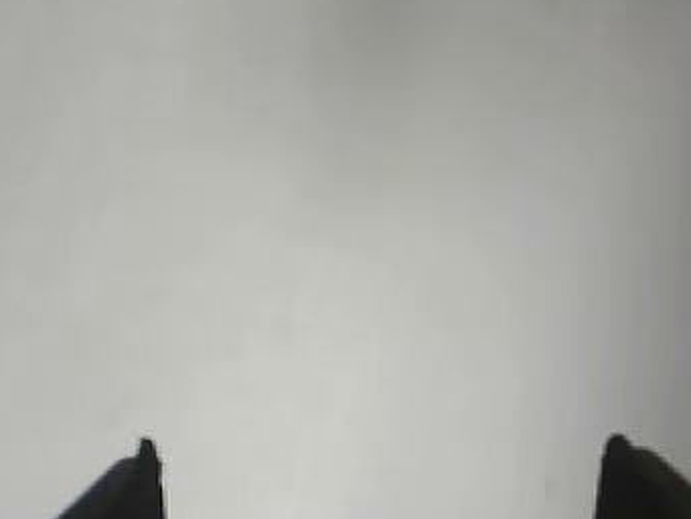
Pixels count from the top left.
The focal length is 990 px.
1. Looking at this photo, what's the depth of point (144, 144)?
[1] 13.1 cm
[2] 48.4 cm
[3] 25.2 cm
[3] 25.2 cm
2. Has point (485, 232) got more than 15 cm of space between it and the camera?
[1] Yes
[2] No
[1] Yes
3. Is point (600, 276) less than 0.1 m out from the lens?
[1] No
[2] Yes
[1] No
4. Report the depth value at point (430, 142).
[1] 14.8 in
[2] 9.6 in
[2] 9.6 in
